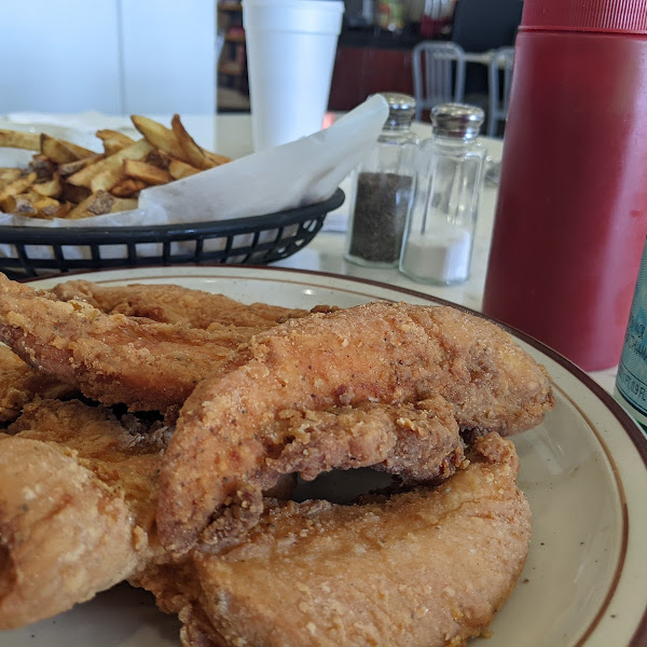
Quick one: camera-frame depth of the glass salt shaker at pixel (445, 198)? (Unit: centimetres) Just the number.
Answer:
54.5
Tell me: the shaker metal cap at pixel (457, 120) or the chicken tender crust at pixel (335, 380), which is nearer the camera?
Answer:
chicken tender crust
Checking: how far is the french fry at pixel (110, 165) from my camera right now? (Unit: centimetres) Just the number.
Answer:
50.5
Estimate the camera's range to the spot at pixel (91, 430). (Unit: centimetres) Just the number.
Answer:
34.5
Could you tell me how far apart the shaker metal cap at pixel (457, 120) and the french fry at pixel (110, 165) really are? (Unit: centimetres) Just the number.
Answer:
18.2
